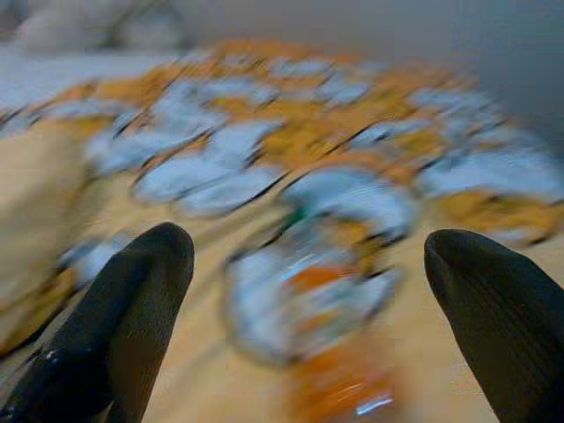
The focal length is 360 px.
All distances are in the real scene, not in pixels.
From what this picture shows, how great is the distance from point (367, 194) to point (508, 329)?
1.052 feet

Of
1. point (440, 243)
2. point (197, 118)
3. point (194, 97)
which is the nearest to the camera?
point (440, 243)

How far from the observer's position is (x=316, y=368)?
0.214 m

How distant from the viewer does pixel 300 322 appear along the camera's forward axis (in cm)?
24.1

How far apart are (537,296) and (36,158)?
0.371m

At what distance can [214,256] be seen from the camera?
0.968 ft

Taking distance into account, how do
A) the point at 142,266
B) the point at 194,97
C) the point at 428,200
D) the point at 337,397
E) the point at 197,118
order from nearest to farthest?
the point at 142,266, the point at 337,397, the point at 428,200, the point at 197,118, the point at 194,97

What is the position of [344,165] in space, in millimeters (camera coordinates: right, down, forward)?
(75, -52, 438)

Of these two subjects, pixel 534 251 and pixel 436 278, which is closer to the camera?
pixel 436 278

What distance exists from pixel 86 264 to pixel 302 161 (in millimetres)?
278

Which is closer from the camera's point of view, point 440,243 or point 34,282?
point 440,243

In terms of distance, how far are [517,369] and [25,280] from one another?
0.271 m

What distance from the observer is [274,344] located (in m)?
0.229

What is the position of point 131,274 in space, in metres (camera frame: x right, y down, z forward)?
(-0.030, 0.013, 0.070)

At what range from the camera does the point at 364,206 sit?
0.363m

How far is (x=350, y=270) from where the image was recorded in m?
0.283

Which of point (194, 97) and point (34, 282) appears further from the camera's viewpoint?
point (194, 97)

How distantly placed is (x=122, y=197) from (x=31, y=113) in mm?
371

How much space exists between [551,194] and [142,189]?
0.461m

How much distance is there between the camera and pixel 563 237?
334mm

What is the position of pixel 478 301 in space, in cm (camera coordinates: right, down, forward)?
(4.3, 2.1, 7.7)

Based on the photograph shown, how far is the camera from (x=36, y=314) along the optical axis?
0.231m

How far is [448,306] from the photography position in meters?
0.092
